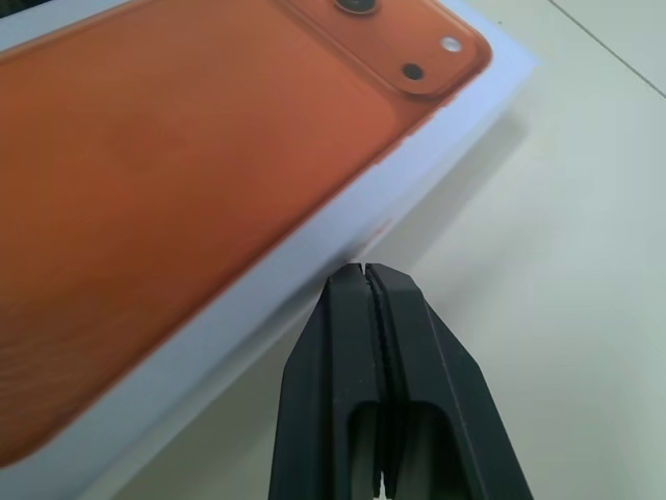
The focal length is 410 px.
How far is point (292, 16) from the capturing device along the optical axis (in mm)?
117

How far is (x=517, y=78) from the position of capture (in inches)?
4.71

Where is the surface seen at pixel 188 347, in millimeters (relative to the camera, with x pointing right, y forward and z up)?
(-25, 74, -18)

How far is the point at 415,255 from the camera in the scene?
0.450 ft

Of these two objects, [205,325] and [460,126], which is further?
[460,126]

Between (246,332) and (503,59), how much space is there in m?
0.11

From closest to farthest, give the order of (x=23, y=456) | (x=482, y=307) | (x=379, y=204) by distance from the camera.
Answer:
(x=23, y=456) → (x=379, y=204) → (x=482, y=307)

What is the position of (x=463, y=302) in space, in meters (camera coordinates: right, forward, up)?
(0.044, 0.134, -0.017)

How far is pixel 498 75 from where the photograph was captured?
117 millimetres

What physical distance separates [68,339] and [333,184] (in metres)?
0.06

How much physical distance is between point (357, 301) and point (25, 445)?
60 mm

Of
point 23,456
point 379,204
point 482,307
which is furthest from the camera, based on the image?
point 482,307

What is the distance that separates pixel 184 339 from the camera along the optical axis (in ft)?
0.24

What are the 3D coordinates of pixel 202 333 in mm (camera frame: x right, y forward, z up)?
(-23, 75, -15)

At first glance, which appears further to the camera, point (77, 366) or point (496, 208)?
point (496, 208)

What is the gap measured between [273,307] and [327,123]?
50mm

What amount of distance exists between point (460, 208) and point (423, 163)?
0.183ft

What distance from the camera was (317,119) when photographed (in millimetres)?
103

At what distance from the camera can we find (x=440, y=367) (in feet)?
0.20

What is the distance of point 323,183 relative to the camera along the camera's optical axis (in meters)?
0.10

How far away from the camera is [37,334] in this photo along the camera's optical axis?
0.07 metres

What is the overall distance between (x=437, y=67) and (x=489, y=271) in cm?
6.9

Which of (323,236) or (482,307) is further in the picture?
(482,307)
